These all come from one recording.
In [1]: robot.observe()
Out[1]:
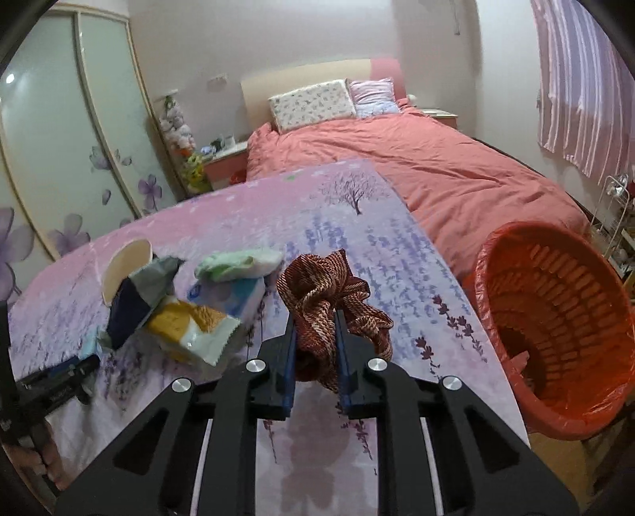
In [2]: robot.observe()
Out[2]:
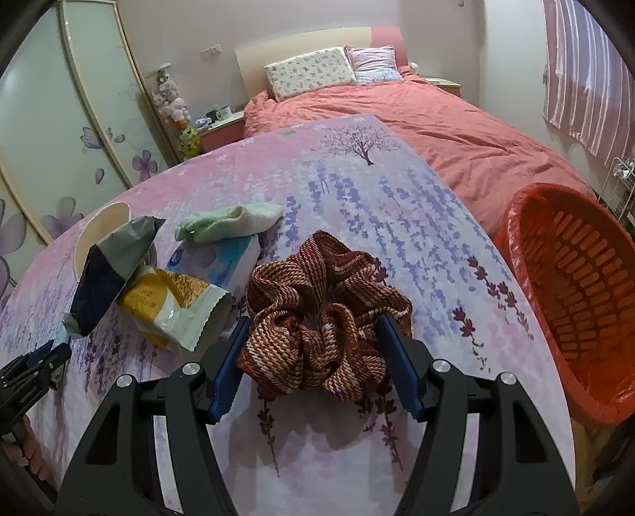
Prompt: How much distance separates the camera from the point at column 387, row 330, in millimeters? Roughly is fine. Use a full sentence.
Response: The point at column 387, row 330 appears at a camera distance of 97 mm.

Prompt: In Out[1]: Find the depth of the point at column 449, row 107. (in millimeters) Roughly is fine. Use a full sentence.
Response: The point at column 449, row 107 has a depth from the camera of 2111 mm.

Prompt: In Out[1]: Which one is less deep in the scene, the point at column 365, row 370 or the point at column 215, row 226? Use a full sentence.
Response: Comparing the point at column 365, row 370 and the point at column 215, row 226, the smaller distance from the camera belongs to the point at column 365, row 370.

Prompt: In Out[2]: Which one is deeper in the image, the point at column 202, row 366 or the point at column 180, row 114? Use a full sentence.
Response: Between the point at column 180, row 114 and the point at column 202, row 366, the greater distance from the camera belongs to the point at column 180, row 114.

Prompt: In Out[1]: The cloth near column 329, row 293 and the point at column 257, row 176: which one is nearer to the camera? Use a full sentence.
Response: Between the cloth near column 329, row 293 and the point at column 257, row 176, the one that comes first in depth is the cloth near column 329, row 293.

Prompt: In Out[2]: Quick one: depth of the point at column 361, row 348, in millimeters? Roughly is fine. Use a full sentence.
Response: The distance between the camera and the point at column 361, row 348 comes out to 100 mm.

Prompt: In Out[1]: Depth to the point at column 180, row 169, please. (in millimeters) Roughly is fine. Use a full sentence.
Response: The point at column 180, row 169 has a depth from the camera of 1996 mm.

